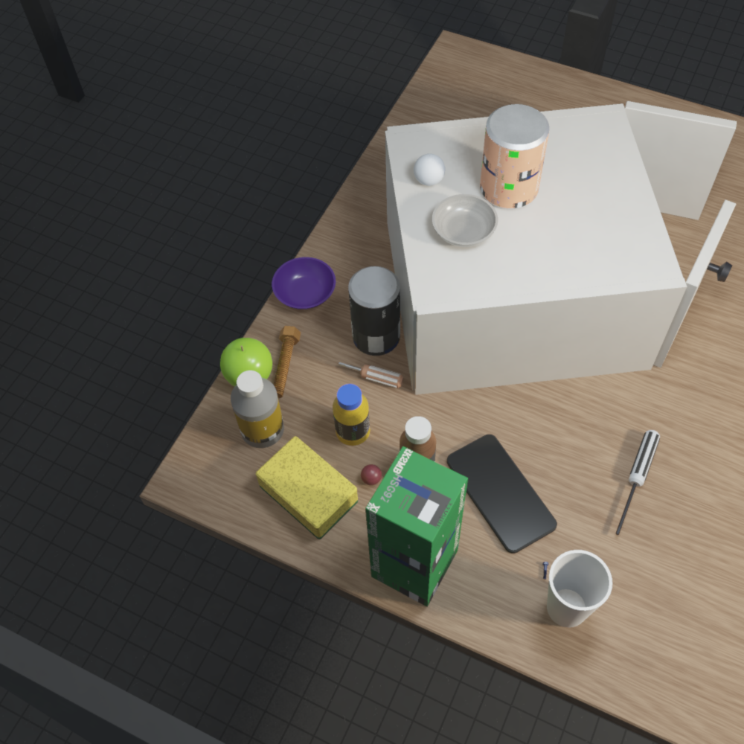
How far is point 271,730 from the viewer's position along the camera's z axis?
1.910 metres

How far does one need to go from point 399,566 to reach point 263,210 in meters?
1.762

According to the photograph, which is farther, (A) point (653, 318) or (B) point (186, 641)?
(B) point (186, 641)

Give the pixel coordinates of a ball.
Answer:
(429, 170)

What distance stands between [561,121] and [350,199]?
1.137ft

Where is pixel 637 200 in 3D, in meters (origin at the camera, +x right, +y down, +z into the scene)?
(0.333, -0.214, 1.173)

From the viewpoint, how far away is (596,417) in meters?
1.226

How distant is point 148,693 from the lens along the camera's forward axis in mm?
1955

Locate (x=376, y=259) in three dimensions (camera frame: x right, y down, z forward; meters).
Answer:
(0.007, -0.165, 1.372)

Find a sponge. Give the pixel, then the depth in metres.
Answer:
[307,487], 1.142 metres

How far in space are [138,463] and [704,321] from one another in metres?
1.410

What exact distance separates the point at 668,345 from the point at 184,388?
1.411 meters

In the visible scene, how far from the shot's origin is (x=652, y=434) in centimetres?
119.0

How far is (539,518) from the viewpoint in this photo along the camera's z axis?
114.7 centimetres

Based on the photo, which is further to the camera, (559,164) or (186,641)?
(186,641)

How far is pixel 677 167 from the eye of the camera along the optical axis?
51.82 inches

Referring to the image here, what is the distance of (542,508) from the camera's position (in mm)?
1153

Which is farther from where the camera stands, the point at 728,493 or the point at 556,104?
the point at 556,104

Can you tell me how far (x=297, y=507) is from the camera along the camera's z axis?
44.44 inches
